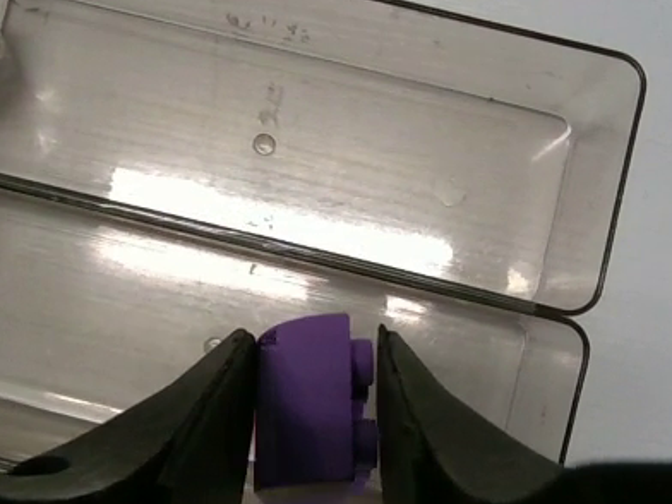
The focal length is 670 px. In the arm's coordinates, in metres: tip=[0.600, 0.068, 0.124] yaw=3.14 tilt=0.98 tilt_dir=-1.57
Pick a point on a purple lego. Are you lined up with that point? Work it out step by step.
Purple lego: pixel (309, 408)
Going straight down, the gripper lands at: (315, 346)
Gap right in the picture ≈ 0.000 m
Gap up in the picture ≈ -0.012 m
Picture right, in the arm's axes = (cos(yaw), sin(yaw)) = (cos(3.14), sin(3.14)) = (-1.000, 0.002)
Picture up, in the arm's axes = (-sin(yaw), cos(yaw)) = (-0.002, -1.000)
Move = gap right × picture right + gap up × picture up = 0.000 × (-1.000, 0.002) + (-0.012) × (-0.002, -1.000) = (0.000, 0.012) m
Goal = tip + move = (0.600, 0.068) + (0.000, 0.012) = (0.600, 0.080) m
Distance to move = √(0.000² + 0.012²) = 0.012 m
Lined up (within 0.02 m)? 0.012 < 0.02, so yes
